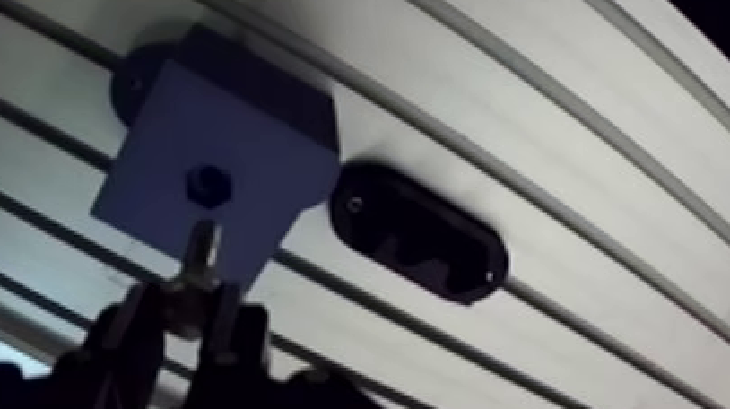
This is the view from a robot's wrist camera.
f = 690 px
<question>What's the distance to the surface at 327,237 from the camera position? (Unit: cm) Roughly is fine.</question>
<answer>36 cm</answer>
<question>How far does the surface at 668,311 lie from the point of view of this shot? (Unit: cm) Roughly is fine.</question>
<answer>40 cm</answer>
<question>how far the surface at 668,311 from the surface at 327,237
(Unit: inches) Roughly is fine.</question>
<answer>9 in</answer>
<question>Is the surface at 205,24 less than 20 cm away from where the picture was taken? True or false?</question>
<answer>false</answer>
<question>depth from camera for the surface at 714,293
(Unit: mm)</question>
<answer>392 mm</answer>
